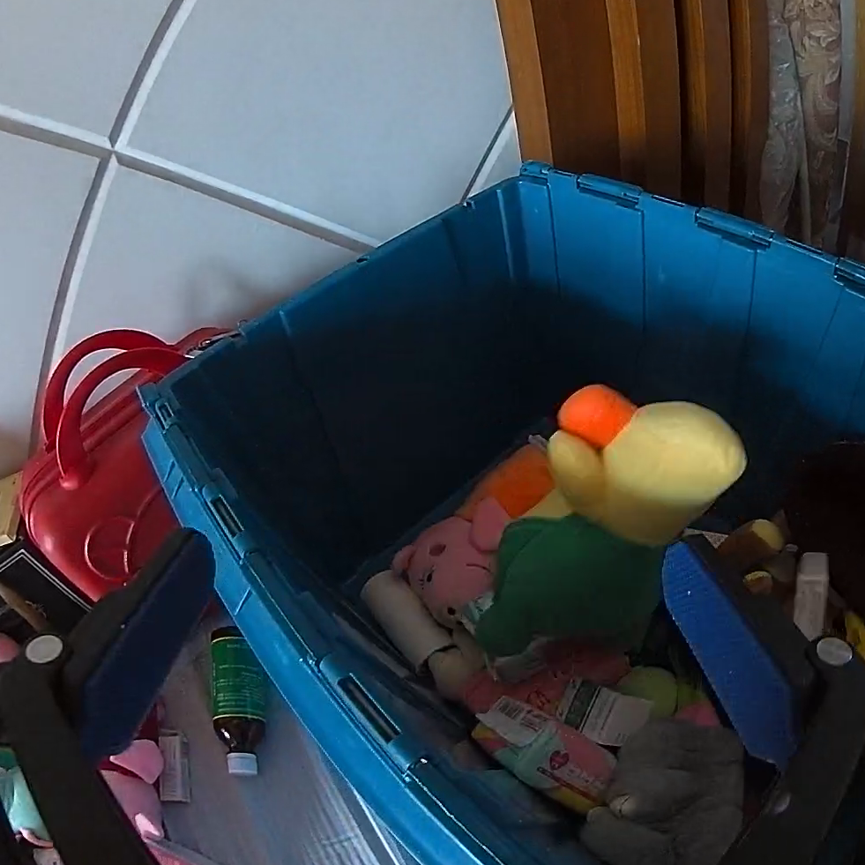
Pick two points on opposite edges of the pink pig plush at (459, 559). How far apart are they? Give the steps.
Physical span ≈ 10.5 cm
Edge pixels: (419, 595), (508, 517)
Apparent span = √((508 - 419)² + (595 - 517)²) = 118 px
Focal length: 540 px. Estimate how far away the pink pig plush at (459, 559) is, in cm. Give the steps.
Distance from the camera = focal length × physical span / apparent span = 540 × 10.5 / 118 = 48.1 cm
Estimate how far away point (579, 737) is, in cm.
27.2
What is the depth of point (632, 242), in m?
0.429
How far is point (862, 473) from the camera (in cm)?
30.2
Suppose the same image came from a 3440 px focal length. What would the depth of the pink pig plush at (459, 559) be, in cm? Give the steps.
Distance from the camera = focal length × physical span / apparent span = 3440 × 10.5 / 118 = 306.1 cm
